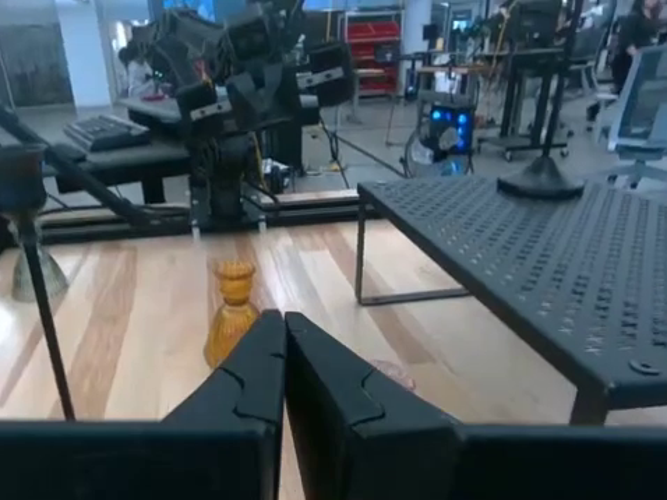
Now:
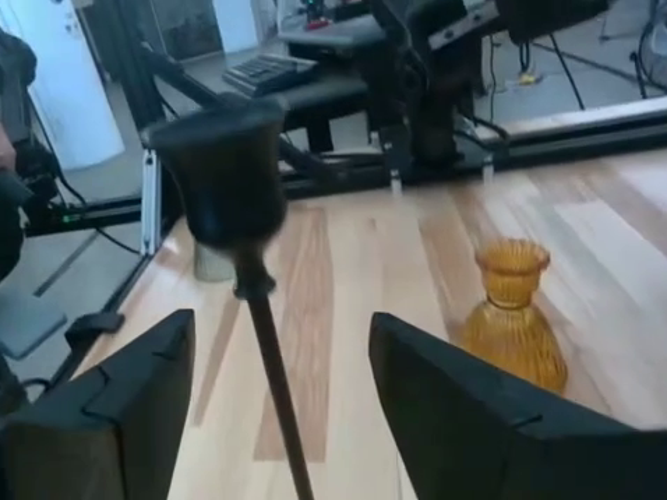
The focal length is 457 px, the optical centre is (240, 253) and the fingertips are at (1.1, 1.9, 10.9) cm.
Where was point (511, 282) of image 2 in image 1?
[234, 285]
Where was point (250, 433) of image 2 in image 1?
[45, 409]
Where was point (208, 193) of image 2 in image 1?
[7, 183]
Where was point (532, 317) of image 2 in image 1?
[251, 311]
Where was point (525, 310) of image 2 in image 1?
[245, 306]
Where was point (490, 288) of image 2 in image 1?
[223, 291]
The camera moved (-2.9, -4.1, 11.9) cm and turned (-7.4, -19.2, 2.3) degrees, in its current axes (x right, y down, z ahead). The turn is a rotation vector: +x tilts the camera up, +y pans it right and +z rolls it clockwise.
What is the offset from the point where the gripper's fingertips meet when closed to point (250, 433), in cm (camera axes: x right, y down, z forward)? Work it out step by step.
Same point in image 1: (45, 409)
Lens distortion: small
With the camera's turn undone = (45, 409) rotated by (7.4, 19.2, -2.3) degrees = (217, 340)
Shift in y = 340 - 433 = -93 px
Pixels from centre = 340 - 253 = 87 px
Depth = (focal length · move down - pixels from centre · move ahead) / shift = (457 · (-4.1) - 87 · 11.9) / (-93) = (-1873.7 - 1035.3) / (-93) = -2909 / (-93) = 31.3 cm
Right of the camera = (x - centre x) · depth / focal length = (250 - 240) · 31.3 / 457 = 0.7 cm
Down from the camera = (y - centre y) · depth / focal length = (433 - 253) · 31.3 / 457 = 12.3 cm
From the fingertips = (right, down, depth) - fingertips = (0.7, 12.3, 31.3) - (1.1, 1.9, 10.9) = (-0.4, 10.4, 20.4) cm
Between the fingers? no
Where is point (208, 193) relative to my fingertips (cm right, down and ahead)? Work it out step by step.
Same point in image 1: (7, 183)
Lens distortion: small
With the camera's turn undone = (7, 183) rotated by (7.4, 19.2, -2.3) degrees = (171, 137)
Shift in y = 137 - 193 = -56 px
Pixels from centre = 137 - 253 = -116 px
Depth = (focal length · move down - pixels from centre · move ahead) / shift = (457 · (-4.1) - (-116) · 11.9) / (-56) = (-1873.7 - (-1380.4)) / (-56) = -493.3 / (-56) = 8.8 cm
Right of the camera = (x - centre x) · depth / focal length = (208 - 240) · 8.8 / 457 = -0.6 cm
Down from the camera = (y - centre y) · depth / focal length = (193 - 253) · 8.8 / 457 = -1.2 cm
From the fingertips = (right, down, depth) - fingertips = (-0.6, -1.2, 8.8) - (1.1, 1.9, 10.9) = (-1.7, -3.1, -2.1) cm
Between the fingers? no
